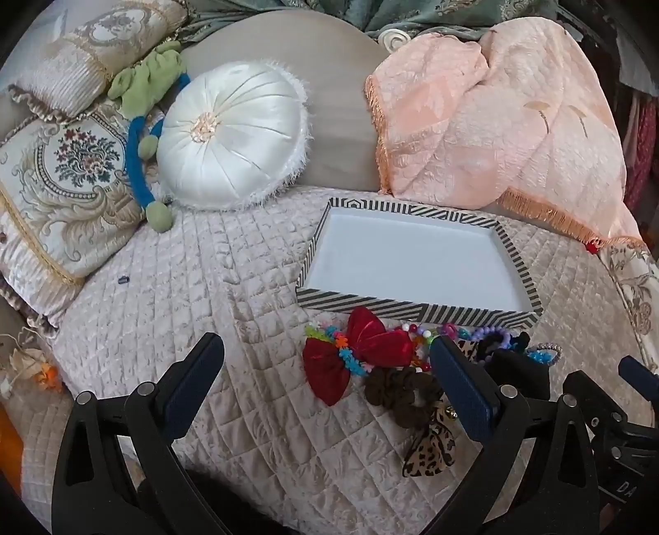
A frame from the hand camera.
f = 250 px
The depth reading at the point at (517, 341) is 23 cm.
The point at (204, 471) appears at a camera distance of 17 cm.
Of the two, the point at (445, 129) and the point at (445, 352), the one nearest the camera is the point at (445, 352).
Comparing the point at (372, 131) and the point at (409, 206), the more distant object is the point at (372, 131).
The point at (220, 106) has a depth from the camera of 42 cm.
